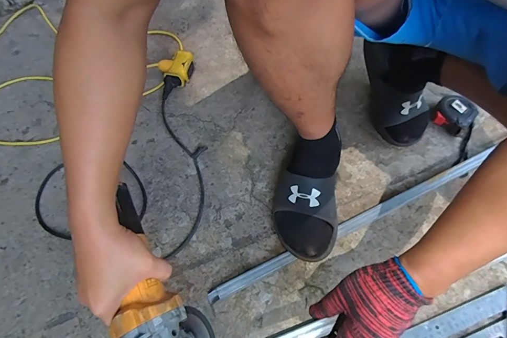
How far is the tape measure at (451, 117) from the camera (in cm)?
66.9
